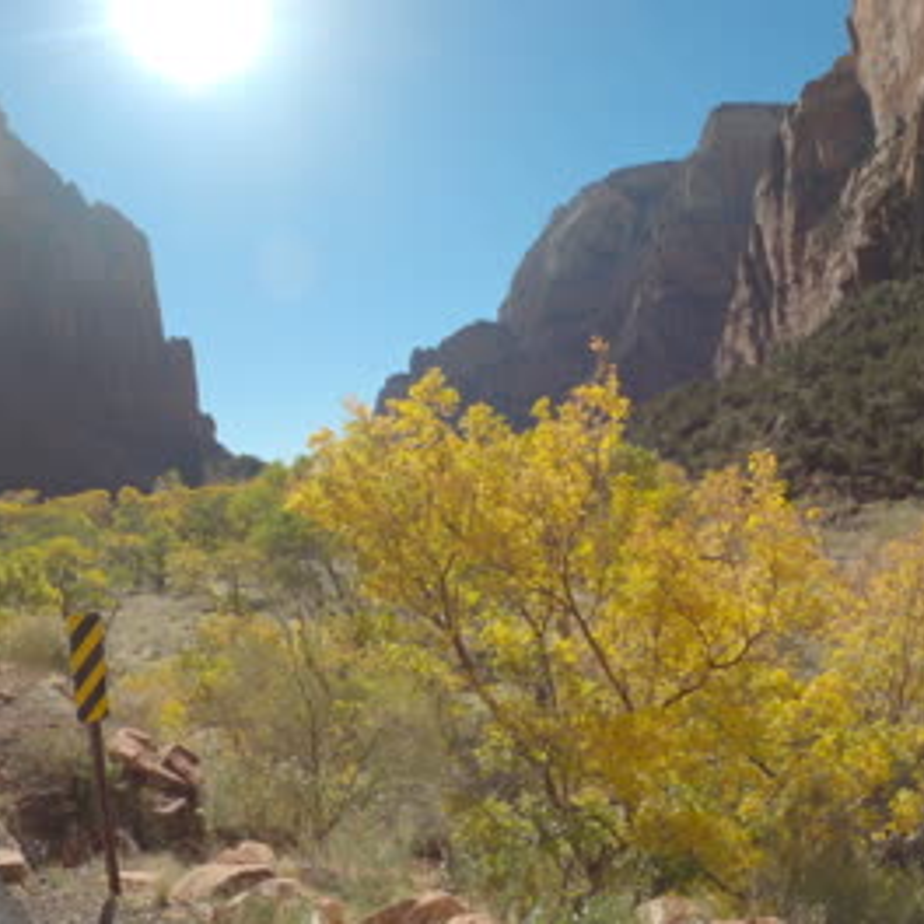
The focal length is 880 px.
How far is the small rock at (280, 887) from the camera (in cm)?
524.6
